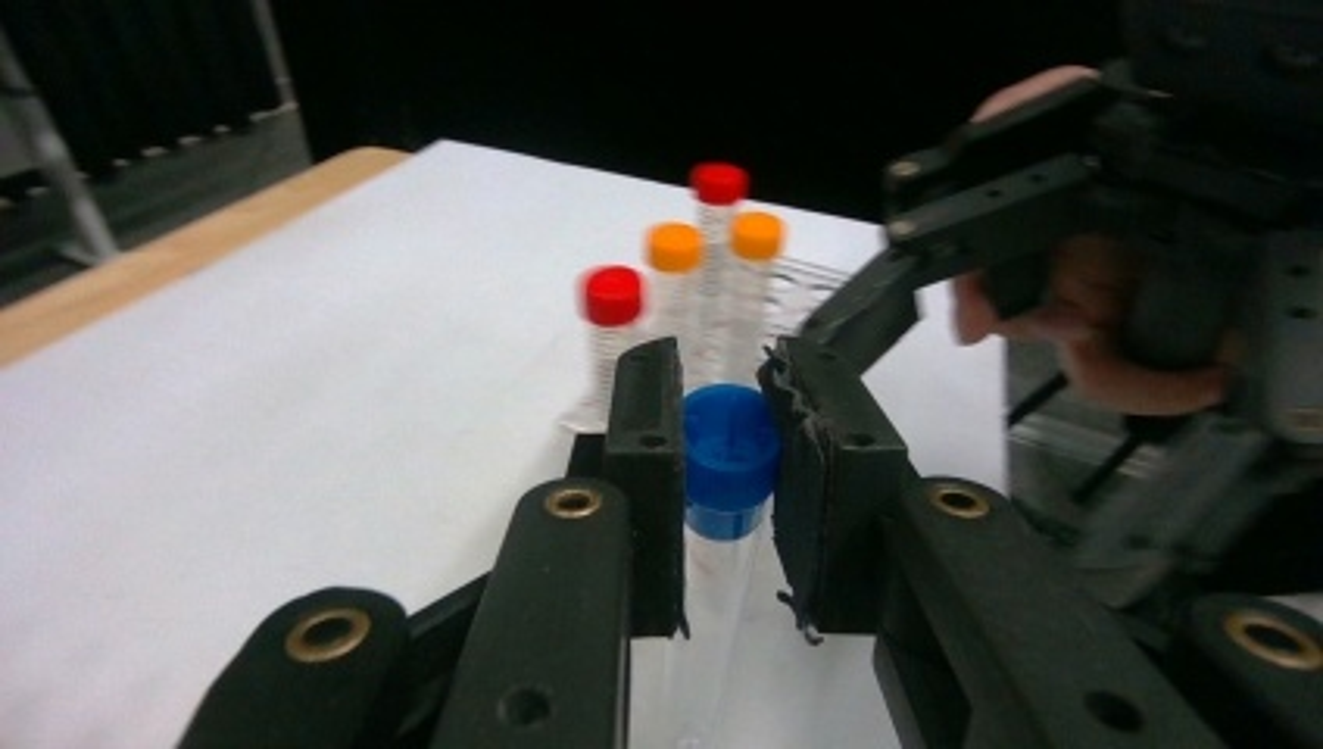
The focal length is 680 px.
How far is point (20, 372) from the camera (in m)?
0.355
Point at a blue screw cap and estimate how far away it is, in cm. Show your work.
Position in the image: (728, 447)
Opposite edges: (731, 385), (731, 538)
Apparent size = 538 − 385 = 153 px
Actual size ≈ 2.2 cm
Depth = focal length × actual size / apparent size = 680 × 2.2 / 153 = 9.8 cm
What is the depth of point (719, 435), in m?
0.094
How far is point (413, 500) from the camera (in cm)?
30.2
